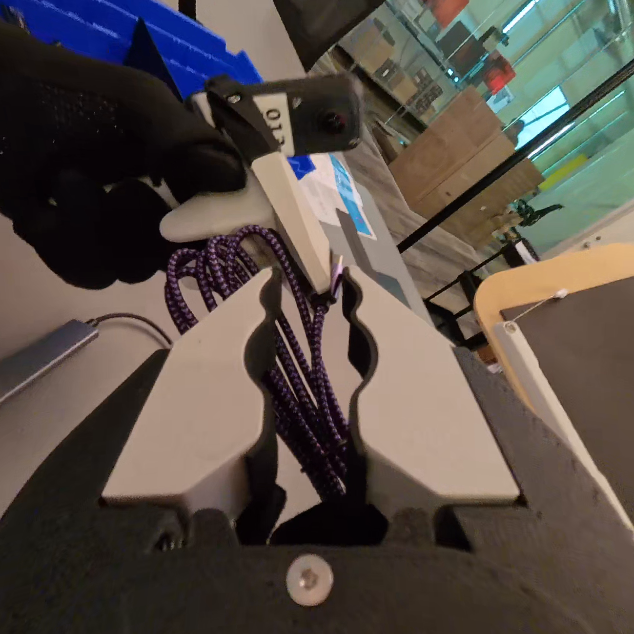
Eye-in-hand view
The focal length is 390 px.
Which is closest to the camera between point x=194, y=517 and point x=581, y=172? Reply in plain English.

It looks like point x=194, y=517 is nearer.

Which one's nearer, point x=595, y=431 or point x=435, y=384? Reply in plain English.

Should be point x=435, y=384.

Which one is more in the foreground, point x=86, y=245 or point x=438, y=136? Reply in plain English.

Should be point x=86, y=245.

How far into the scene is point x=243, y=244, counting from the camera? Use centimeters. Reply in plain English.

I'd estimate 17.5 cm.

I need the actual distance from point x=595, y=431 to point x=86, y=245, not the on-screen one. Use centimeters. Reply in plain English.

That's roughly 43.5 cm.

